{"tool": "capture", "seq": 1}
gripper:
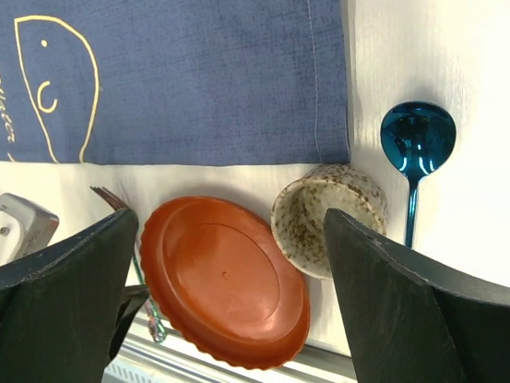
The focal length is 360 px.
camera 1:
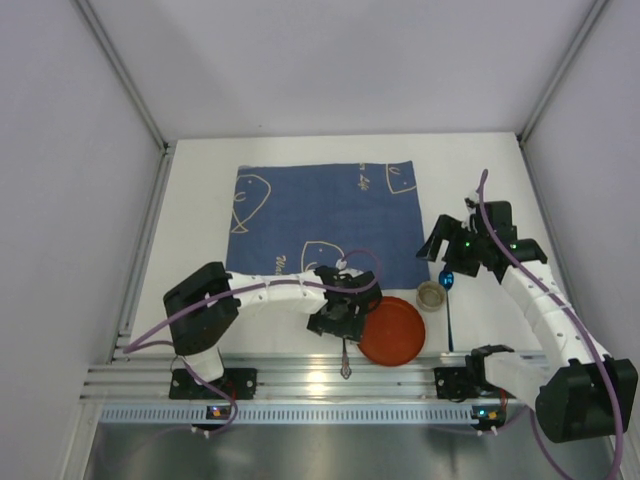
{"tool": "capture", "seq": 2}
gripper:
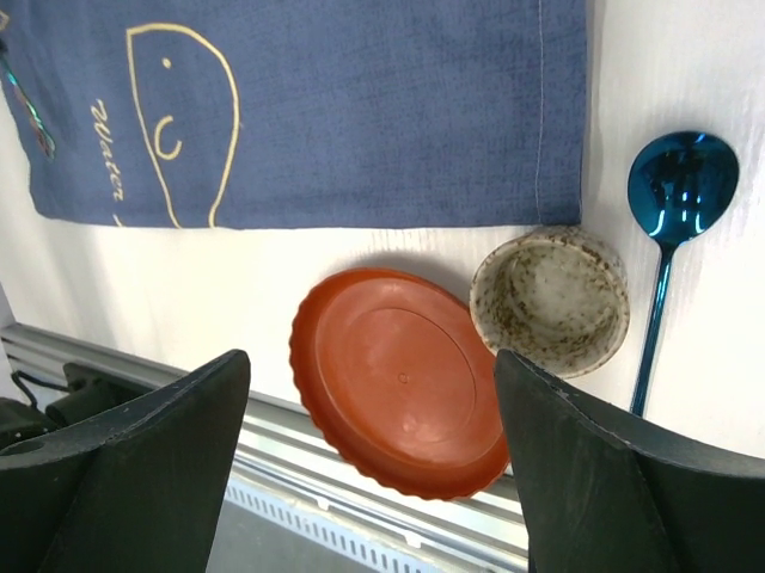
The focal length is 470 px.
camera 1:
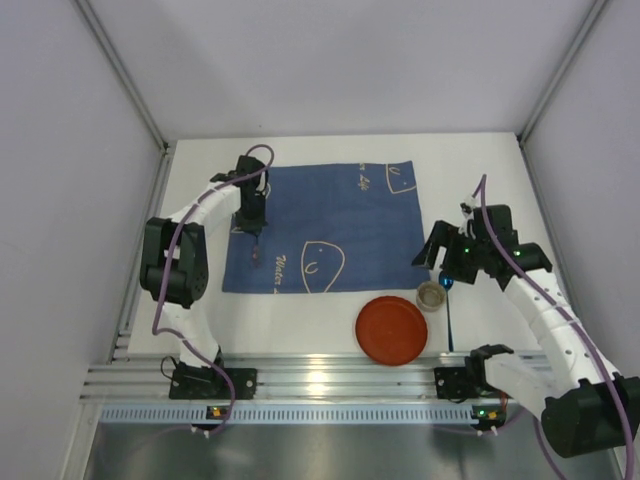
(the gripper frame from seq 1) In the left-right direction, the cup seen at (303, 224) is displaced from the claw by five centimetres to the right.
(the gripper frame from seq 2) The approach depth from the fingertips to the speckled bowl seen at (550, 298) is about eight centimetres.
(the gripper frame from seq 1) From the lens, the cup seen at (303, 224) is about twenty-seven centimetres away.
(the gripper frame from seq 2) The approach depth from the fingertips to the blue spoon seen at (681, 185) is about seven centimetres.
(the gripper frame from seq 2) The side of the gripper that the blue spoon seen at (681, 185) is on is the right.
